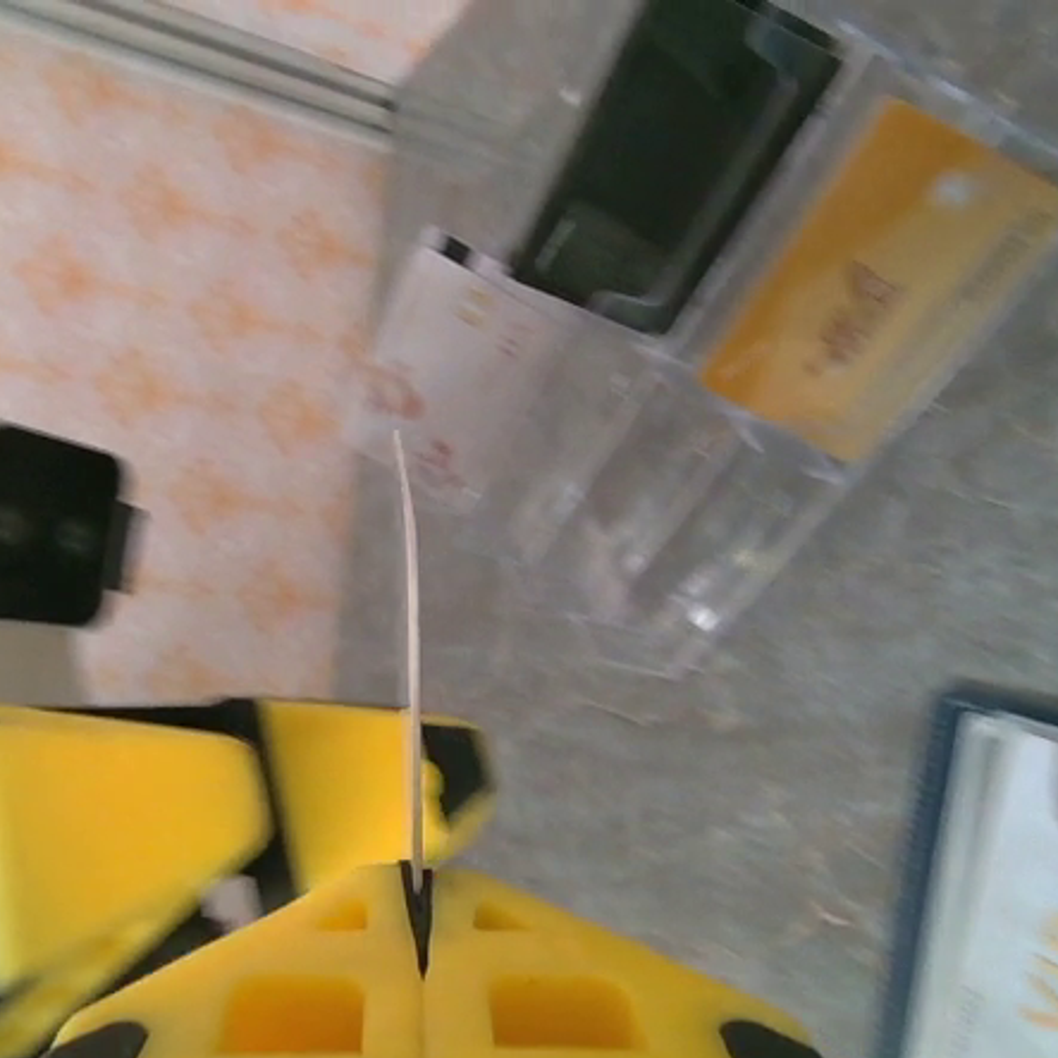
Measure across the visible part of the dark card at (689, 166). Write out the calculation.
Physical size: about 5.5 cm
Edges: (583, 103), (751, 204)
Apparent size = sqrt((751 - 583)^2 + (204 - 103)^2) = 196 px
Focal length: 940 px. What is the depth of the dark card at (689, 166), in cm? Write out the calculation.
Depth = focal length * physical size / apparent size = 940 * 5.5 / 196 = 26.4 cm
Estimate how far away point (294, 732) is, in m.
0.22
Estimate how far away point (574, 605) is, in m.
0.40
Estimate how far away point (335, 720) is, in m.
0.21
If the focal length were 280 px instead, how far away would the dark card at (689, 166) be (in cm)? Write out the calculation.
Depth = focal length * physical size / apparent size = 280 * 5.5 / 196 = 7.9 cm
